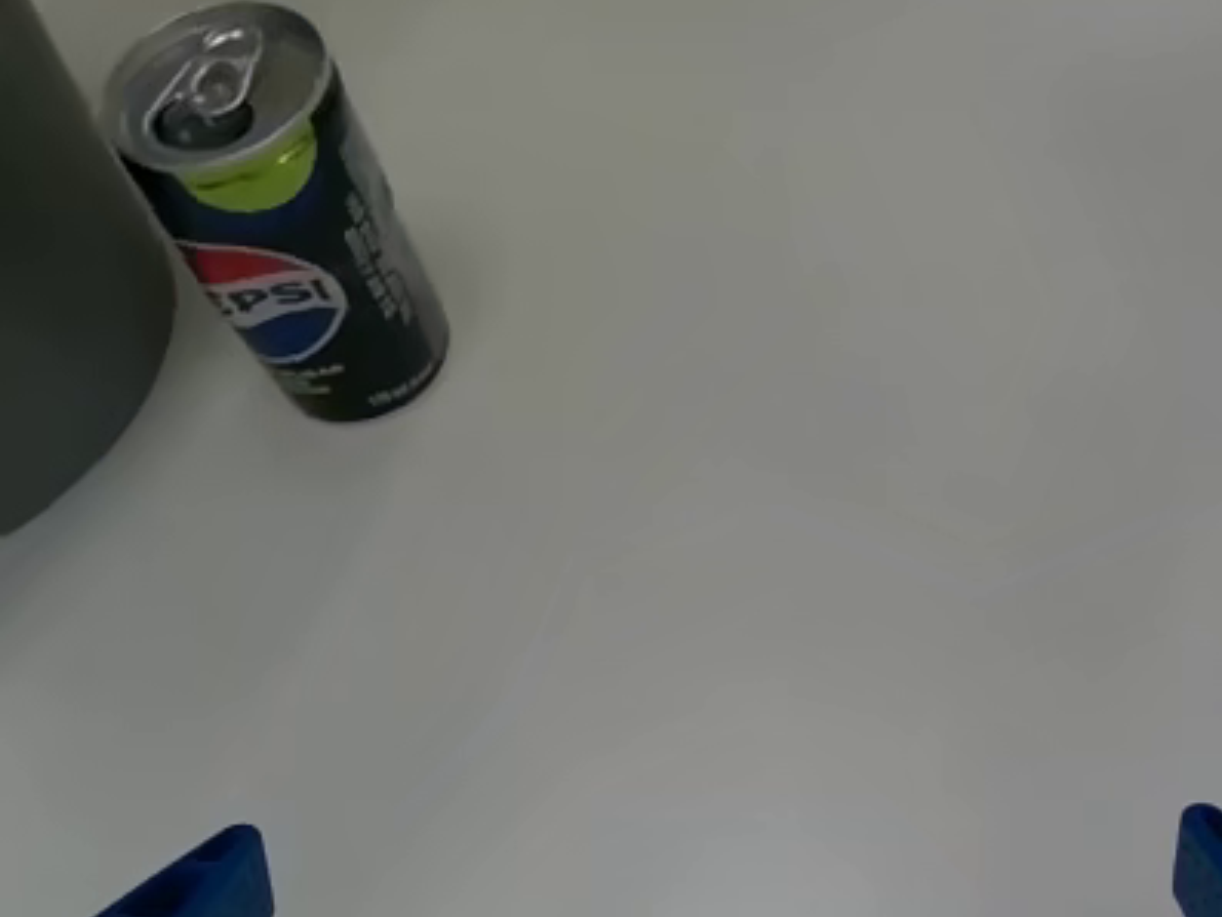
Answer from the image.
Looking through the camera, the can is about 0.258 metres away.
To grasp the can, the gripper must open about 0.050 metres.
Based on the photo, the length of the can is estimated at 0.110 metres.
